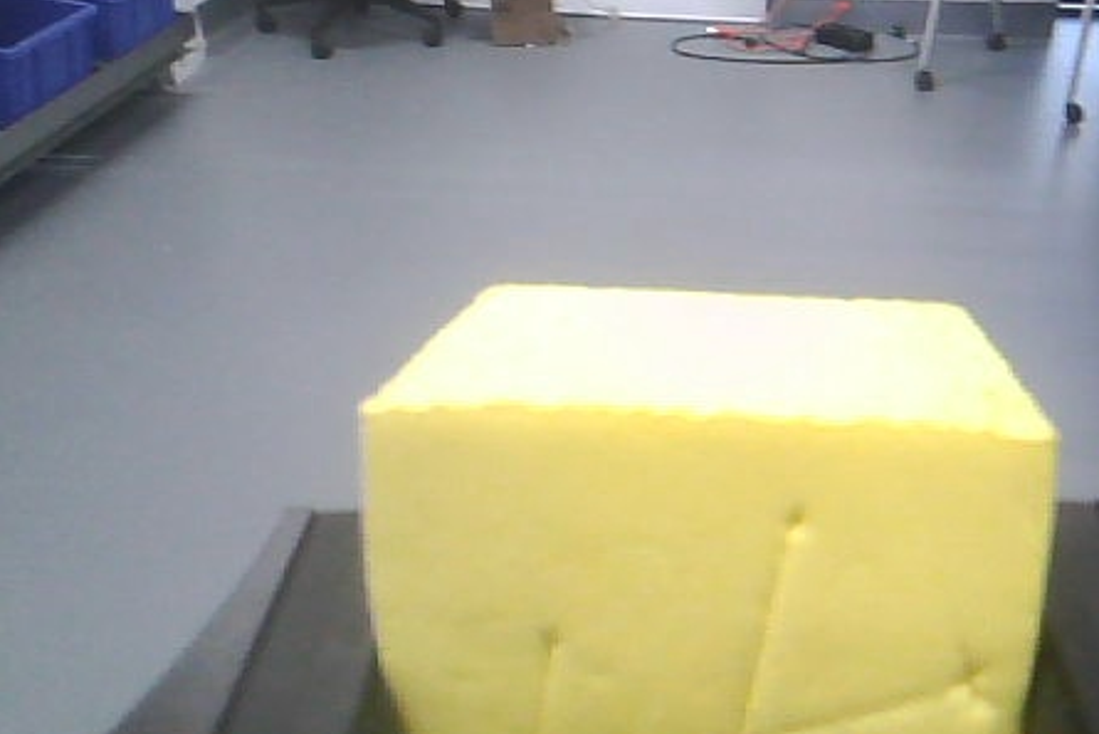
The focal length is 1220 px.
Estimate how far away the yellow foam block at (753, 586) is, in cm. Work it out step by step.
Actual span: about 4.9 cm
Edges: (366, 586), (1045, 586)
Apparent span = 1045 - 366 = 679 px
Depth = focal length * actual span / apparent span = 1220 * 4.9 / 679 = 8.8 cm
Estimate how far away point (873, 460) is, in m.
0.09
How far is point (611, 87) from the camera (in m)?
3.32
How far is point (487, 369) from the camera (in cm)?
8.9
